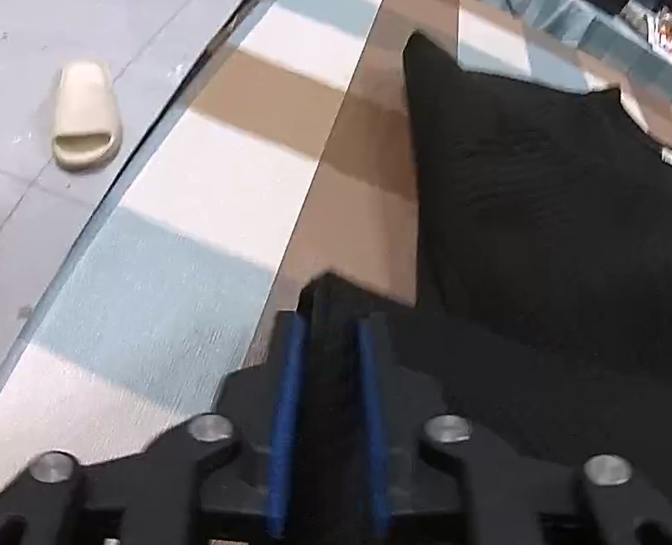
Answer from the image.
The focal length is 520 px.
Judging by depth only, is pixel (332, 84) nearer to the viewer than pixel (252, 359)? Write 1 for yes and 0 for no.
0
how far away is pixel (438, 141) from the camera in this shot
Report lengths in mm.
About 236 millimetres from the camera.
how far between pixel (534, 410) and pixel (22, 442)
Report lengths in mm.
Roughly 165 millimetres.
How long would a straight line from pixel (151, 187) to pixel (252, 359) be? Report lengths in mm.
Somewhere around 79 millimetres.
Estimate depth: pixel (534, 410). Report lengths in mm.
Somewhere near 168 millimetres.
